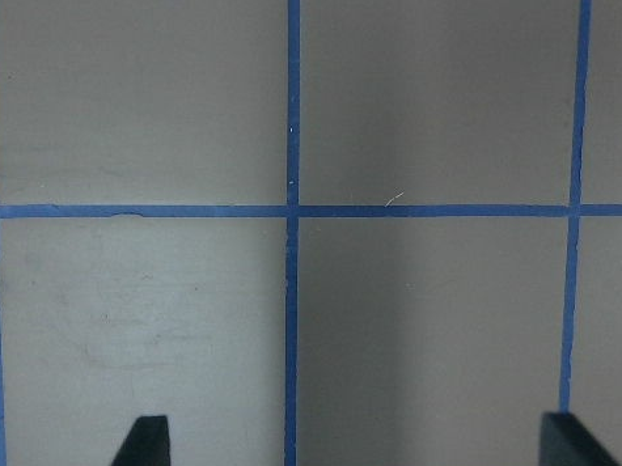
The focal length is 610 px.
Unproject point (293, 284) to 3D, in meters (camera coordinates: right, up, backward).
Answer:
(-0.014, -0.043, -0.508)

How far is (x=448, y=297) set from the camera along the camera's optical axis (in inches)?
20.49

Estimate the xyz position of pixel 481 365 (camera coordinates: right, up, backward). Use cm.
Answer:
(14.7, -11.5, -53.1)

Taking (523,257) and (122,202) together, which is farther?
(523,257)

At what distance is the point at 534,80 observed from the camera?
50.2 centimetres

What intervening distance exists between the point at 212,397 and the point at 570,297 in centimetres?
31.8

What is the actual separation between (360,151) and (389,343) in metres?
0.166

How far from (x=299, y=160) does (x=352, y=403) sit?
0.213 meters

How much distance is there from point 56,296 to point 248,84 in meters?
0.232

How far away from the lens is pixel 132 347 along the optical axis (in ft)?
1.655

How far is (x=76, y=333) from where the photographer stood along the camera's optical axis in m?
0.499

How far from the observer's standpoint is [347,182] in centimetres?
50.0

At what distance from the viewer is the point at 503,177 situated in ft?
1.675

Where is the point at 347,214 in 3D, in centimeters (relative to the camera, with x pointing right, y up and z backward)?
(3.0, 1.6, -50.4)

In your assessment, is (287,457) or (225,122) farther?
(287,457)

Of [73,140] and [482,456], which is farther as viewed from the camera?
[482,456]

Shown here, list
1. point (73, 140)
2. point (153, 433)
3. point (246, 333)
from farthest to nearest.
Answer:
point (246, 333) → point (73, 140) → point (153, 433)

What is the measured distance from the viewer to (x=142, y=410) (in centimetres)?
51.2

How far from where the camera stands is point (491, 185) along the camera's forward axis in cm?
51.1

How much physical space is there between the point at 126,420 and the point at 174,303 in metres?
0.108

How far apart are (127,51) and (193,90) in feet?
0.194

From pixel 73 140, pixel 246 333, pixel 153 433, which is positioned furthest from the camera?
pixel 246 333

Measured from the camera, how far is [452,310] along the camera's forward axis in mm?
522
